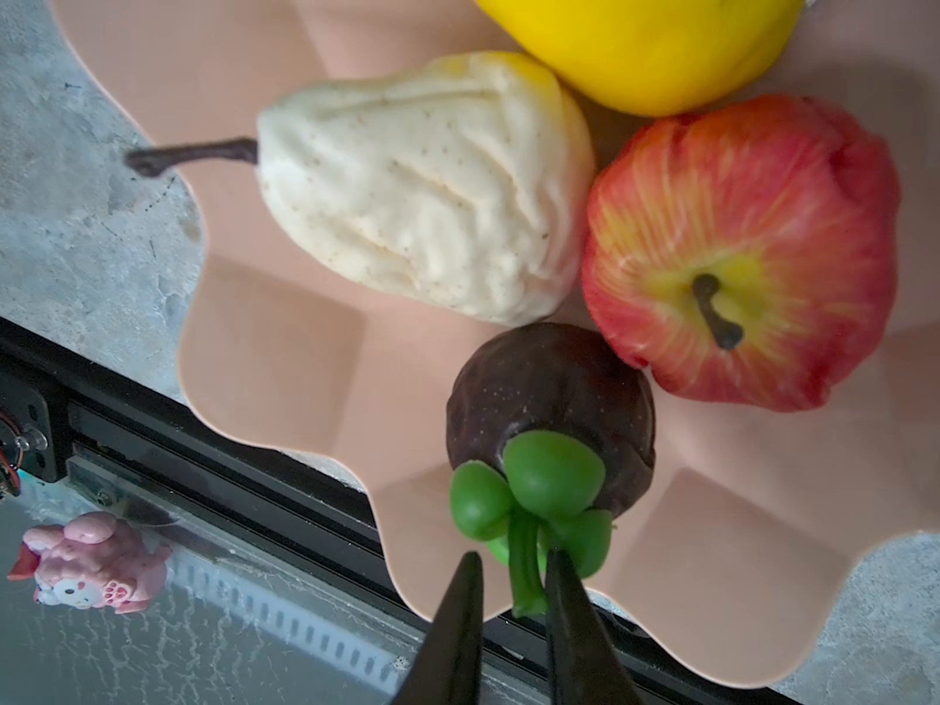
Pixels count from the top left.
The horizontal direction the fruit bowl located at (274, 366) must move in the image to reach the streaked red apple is right.
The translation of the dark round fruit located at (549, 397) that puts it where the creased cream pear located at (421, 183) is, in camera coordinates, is 26 mm to the left, 41 mm up and 16 mm back.
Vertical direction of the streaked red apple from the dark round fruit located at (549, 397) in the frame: up
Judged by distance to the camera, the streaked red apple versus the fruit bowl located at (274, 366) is closer.
